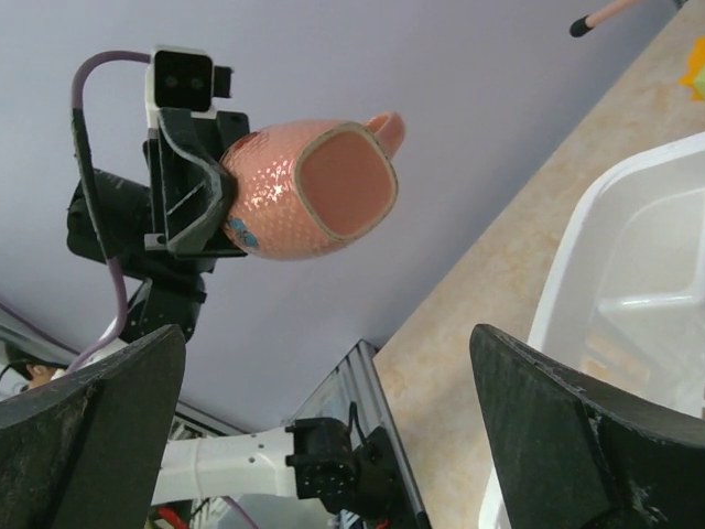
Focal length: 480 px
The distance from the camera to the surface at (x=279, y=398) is 90.0 centimeters.
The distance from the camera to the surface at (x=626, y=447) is 7.1 centimeters.
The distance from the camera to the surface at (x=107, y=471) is 9.5 centimeters.
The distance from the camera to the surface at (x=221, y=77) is 35.6 centimeters.
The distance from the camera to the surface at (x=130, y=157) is 66.9 centimeters.
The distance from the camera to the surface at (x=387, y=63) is 68.3 centimeters.
